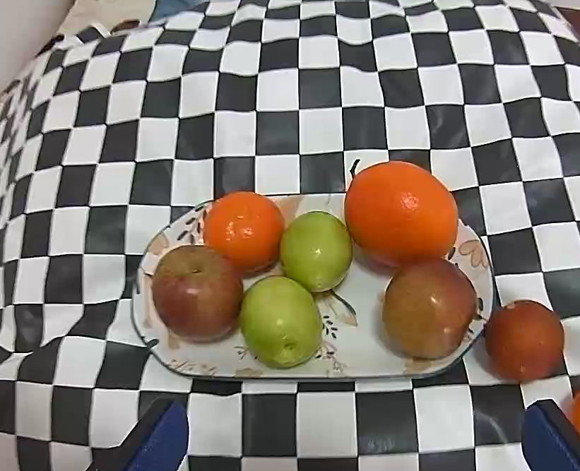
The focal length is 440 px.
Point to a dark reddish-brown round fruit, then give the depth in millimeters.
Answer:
[524,340], 236 millimeters

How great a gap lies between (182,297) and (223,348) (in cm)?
5.9

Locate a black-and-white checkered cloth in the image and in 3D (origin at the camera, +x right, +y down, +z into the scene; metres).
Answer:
(285, 99), at (-0.007, -0.126, 0.391)

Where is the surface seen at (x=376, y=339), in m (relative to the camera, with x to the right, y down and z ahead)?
(0.061, 0.074, 0.300)

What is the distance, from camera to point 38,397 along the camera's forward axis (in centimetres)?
28.7

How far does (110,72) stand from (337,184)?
0.881 feet

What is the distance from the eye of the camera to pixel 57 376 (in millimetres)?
296

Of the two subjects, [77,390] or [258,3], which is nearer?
[77,390]

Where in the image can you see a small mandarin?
[243,229]

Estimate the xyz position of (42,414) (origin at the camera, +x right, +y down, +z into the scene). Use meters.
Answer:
(-0.200, 0.131, 0.281)

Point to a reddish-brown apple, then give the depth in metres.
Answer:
(428, 308), 0.250 metres

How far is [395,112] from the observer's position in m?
0.379

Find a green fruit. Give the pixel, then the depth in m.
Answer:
[316, 251], 0.298 m

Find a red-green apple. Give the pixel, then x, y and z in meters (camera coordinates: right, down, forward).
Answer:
(197, 300), at (-0.061, 0.041, 0.279)

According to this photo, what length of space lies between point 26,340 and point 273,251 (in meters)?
0.243

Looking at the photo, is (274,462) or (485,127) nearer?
(274,462)

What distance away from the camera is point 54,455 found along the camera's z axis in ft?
0.886

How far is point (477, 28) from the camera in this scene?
382 millimetres

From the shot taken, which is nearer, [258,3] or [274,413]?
[274,413]

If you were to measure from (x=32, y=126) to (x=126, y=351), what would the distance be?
11.03 inches

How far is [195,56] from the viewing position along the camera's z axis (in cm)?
41.1

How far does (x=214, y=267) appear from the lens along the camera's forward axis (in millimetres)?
291

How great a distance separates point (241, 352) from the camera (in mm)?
311
